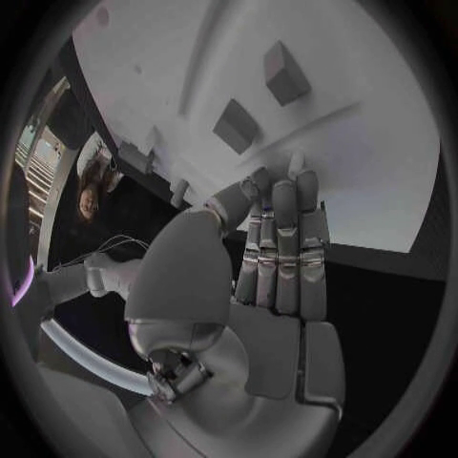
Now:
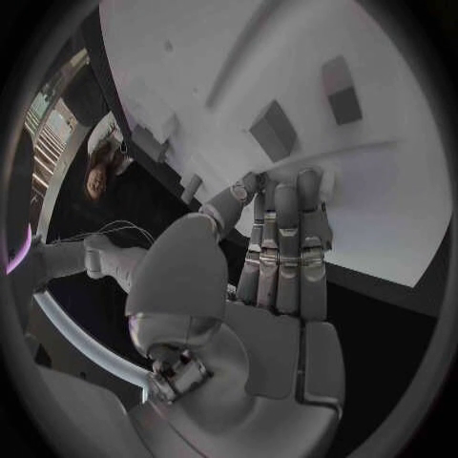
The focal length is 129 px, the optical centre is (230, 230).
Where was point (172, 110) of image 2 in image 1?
[151, 123]
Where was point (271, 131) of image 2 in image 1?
[229, 127]
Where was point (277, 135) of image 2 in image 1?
[235, 129]
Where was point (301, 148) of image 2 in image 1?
[265, 136]
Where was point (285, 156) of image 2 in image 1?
[247, 146]
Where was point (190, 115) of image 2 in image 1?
[167, 126]
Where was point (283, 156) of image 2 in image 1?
[246, 147]
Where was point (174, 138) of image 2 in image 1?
[157, 149]
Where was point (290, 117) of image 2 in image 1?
[249, 110]
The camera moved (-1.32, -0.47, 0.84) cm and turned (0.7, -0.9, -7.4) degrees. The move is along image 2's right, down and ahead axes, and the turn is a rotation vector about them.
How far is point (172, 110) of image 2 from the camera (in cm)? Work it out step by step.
Match in image 1: (151, 123)
Lens distortion: too large to triangulate
Estimated depth ≈ 10.9 cm
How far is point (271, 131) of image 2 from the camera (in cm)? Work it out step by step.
Match in image 1: (229, 127)
Lens distortion: too large to triangulate
Estimated depth ≈ 5.2 cm
